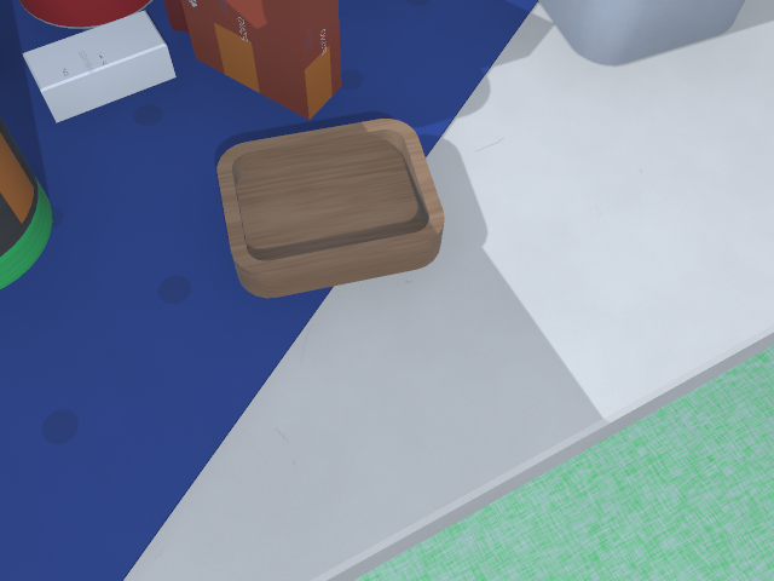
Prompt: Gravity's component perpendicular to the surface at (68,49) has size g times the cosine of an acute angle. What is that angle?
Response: 0 degrees

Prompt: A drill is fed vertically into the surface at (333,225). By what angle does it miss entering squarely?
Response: 0 degrees

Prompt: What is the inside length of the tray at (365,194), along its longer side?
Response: 65 millimetres

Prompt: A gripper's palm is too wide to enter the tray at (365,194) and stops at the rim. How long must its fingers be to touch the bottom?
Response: 11 millimetres

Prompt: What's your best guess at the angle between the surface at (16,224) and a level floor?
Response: 90 degrees

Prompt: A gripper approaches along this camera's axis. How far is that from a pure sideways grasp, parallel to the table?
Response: 60 degrees

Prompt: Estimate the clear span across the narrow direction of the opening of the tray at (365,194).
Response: 48 millimetres

